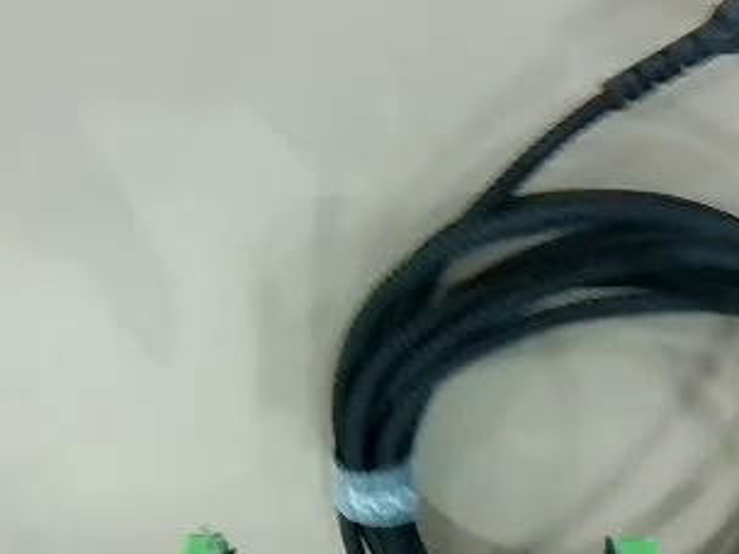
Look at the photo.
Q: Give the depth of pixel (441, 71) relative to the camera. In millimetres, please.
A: About 163 millimetres
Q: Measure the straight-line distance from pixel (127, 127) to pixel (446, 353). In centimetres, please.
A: About 7.6 centimetres
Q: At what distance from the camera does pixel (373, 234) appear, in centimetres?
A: About 17.3 centimetres
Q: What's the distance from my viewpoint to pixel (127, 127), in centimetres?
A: About 16.8 centimetres
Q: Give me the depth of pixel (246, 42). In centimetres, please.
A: About 16.2 centimetres
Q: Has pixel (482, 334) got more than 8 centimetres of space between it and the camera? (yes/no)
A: Yes
